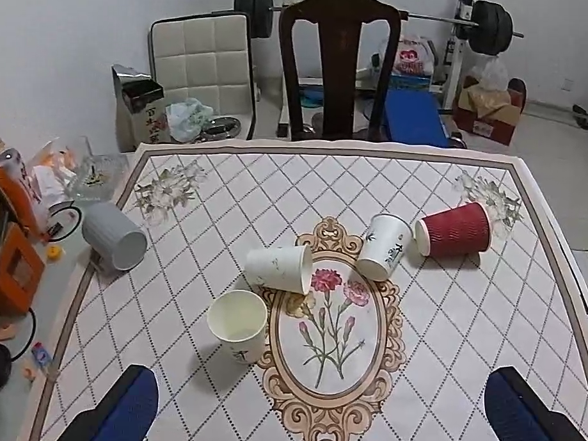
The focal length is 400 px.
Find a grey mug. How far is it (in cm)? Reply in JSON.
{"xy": [114, 238], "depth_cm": 56.1}
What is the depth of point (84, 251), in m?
0.639
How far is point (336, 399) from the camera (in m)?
0.489
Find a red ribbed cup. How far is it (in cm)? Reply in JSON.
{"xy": [453, 230], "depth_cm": 59.9}
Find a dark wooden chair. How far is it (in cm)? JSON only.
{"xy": [338, 62], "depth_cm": 127.5}
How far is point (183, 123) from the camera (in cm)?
131.3
